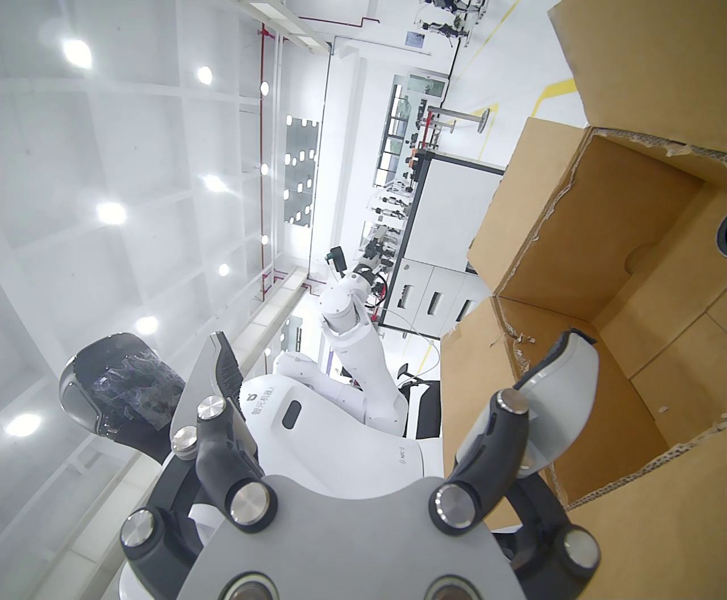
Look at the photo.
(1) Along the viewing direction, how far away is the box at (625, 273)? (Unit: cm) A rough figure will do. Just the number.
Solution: 36
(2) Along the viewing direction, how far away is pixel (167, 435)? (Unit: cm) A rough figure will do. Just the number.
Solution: 49
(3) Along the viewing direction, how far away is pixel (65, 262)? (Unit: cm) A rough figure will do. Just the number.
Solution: 267
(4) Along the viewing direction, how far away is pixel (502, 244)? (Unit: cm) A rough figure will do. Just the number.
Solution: 42
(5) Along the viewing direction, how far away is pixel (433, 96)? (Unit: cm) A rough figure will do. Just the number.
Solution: 449
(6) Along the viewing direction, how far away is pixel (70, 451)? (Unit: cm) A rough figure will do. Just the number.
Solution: 283
